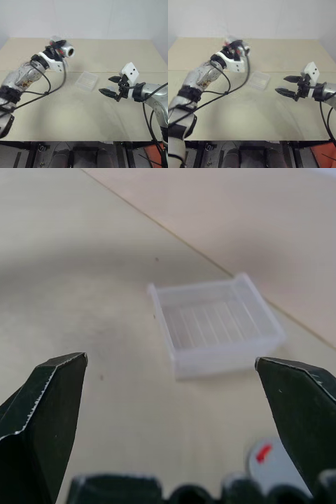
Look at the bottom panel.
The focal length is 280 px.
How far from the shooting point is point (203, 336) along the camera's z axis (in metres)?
0.28

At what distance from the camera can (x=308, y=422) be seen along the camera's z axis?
0.07 m

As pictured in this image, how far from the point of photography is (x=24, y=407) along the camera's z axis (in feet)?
0.20

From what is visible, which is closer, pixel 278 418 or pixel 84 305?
pixel 278 418

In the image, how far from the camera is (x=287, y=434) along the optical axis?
0.09m

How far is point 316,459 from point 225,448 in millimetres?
150

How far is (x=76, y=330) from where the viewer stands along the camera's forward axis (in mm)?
280

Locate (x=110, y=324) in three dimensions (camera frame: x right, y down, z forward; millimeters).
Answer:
(-61, -12, 288)

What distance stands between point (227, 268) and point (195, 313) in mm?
98

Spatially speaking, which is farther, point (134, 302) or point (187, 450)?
point (134, 302)

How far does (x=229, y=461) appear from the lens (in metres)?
0.21

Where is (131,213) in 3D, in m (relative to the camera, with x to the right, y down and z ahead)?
(-0.061, -0.204, 0.454)

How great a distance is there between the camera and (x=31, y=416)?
58 millimetres

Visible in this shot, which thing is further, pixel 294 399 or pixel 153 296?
pixel 153 296

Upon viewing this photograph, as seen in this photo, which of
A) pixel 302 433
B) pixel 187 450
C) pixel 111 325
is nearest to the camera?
pixel 302 433

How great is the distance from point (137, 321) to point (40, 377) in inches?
8.95

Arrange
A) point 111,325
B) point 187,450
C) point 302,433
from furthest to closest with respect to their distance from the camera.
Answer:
point 111,325
point 187,450
point 302,433

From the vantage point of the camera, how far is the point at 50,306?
0.980 ft

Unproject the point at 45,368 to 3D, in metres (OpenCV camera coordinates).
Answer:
(-0.033, 0.009, 0.073)

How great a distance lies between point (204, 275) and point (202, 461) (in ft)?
0.74

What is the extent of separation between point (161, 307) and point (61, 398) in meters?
0.24

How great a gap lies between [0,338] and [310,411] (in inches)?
10.97

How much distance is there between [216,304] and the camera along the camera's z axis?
315mm
